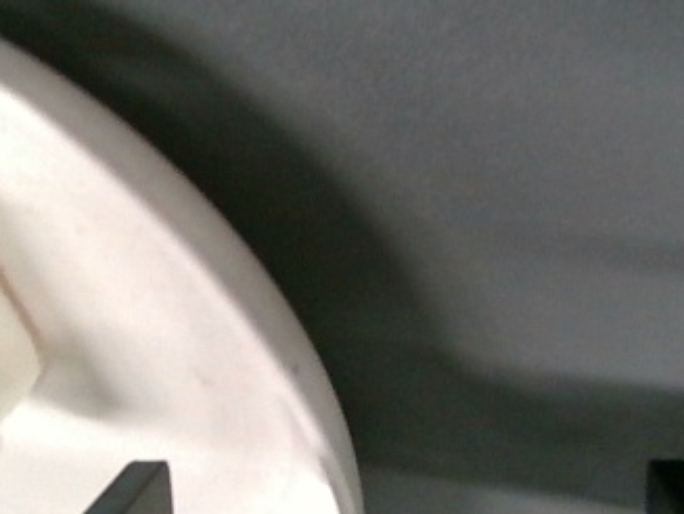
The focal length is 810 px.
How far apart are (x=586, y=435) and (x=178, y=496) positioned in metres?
0.103

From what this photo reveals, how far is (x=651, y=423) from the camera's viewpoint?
0.470 ft

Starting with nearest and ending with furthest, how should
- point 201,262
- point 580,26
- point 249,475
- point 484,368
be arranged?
point 580,26
point 201,262
point 484,368
point 249,475

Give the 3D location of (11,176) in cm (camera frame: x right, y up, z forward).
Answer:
(-6.2, 1.6, 16.2)

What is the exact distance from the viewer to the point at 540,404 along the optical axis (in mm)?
151

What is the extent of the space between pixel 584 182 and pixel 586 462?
0.208 ft

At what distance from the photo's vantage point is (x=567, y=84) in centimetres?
11.2

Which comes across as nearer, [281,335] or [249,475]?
[281,335]

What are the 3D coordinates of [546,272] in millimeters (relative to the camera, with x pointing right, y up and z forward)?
(34, -3, 133)

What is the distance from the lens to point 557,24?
0.107 m

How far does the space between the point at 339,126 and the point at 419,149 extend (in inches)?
0.54

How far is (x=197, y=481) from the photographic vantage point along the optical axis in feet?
0.650

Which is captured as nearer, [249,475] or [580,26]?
[580,26]

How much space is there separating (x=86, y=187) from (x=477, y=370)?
0.263ft

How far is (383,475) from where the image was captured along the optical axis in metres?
0.182

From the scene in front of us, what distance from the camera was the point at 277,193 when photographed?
0.145 metres

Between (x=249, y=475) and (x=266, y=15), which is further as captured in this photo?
(x=249, y=475)

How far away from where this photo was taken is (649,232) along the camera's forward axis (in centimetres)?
12.1

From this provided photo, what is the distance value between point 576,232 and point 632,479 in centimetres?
5.8

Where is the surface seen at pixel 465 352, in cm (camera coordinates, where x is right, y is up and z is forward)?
(2.3, -1.8, 15.1)

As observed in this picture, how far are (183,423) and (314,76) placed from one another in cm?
9.4

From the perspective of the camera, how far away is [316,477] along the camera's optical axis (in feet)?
0.547

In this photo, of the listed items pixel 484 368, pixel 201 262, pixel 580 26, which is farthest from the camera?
pixel 484 368
